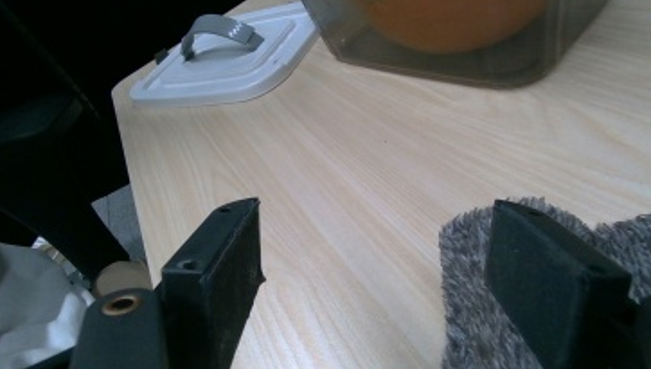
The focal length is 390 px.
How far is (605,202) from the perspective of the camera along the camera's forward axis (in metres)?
0.17

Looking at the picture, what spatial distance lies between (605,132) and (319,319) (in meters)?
0.17

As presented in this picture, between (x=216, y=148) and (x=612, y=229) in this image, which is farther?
(x=216, y=148)

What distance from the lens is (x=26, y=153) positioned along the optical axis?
1.316ft

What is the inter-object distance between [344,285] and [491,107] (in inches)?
5.60

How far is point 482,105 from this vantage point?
0.24 meters

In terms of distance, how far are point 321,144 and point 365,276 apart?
117mm

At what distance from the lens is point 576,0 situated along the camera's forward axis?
21.9 cm

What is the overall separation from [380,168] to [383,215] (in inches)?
1.48

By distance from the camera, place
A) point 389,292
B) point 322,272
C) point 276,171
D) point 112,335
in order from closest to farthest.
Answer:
point 112,335
point 389,292
point 322,272
point 276,171

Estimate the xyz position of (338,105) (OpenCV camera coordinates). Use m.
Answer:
(0.011, -0.062, 0.307)

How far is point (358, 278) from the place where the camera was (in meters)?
0.19

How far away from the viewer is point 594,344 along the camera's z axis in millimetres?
61

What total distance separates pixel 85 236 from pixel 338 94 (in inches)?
14.87

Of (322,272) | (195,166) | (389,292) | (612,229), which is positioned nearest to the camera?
(612,229)

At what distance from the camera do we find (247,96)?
14.64 inches

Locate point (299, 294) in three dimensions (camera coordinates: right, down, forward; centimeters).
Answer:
(-1.3, 5.7, 20.2)

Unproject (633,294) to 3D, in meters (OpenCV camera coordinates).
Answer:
(0.103, 0.037, 0.126)

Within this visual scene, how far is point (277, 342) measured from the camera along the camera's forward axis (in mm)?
187

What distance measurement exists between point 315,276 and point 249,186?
0.10 meters

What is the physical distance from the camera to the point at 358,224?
218 millimetres

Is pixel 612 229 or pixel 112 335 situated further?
pixel 612 229

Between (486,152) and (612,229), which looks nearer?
(612,229)
